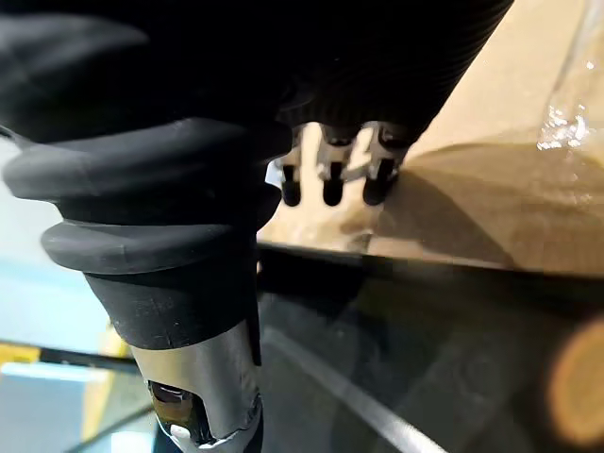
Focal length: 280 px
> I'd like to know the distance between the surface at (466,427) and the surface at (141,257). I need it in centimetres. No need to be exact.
14 cm
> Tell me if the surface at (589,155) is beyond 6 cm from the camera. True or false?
true
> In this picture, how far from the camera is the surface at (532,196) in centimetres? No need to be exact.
12 cm
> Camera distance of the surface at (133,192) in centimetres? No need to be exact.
5 cm
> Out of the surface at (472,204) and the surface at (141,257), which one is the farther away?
the surface at (472,204)
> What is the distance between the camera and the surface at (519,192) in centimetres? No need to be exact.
12 cm
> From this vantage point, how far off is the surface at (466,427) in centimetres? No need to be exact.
11 cm
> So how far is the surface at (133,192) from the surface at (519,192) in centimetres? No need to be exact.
14 cm
